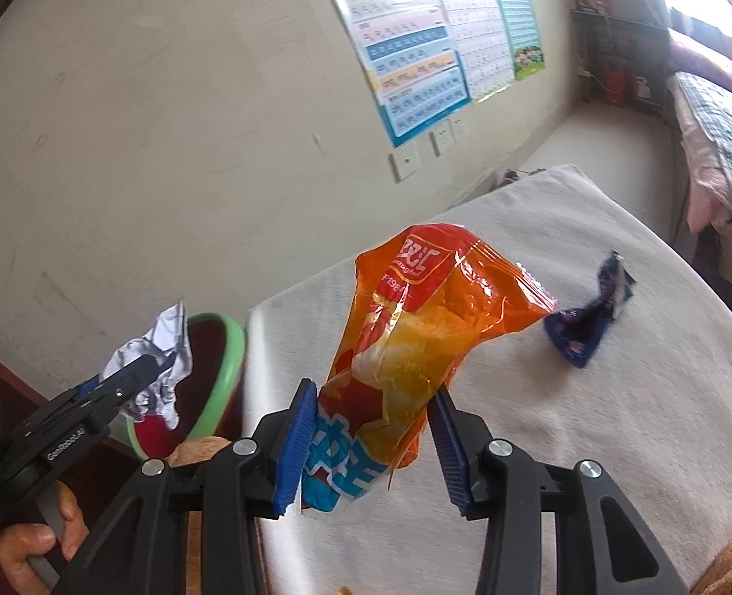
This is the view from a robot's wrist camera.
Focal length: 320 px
does the surface at x=524, y=195 sit further than 300 mm away from the lens
Yes

For this photo, is the surface at x=324, y=458 or the surface at x=145, y=111 closer to the camera? Tell me briefly.
The surface at x=324, y=458 is closer to the camera.

Quick one: depth of the surface at x=464, y=342? Tell me briefly.
It's 102 mm away.

Along the viewing direction, how far away is the surface at x=153, y=260? Tell me briefly.
It's 489 mm away.

Need depth of the surface at x=606, y=428 from the camera. Tell me briefly.
Somewhere near 184 mm.

how far apart the surface at x=424, y=119 and the surface at x=606, y=428
Tell me briefly.
Just about 848 mm.

Guess how far the surface at x=424, y=119 is from the lens. Tell me briefly.
Somewhere near 774 mm.

Now find how far the surface at x=324, y=458 is from the surface at x=145, y=111. Tell me briefly.
That's roughly 581 mm.

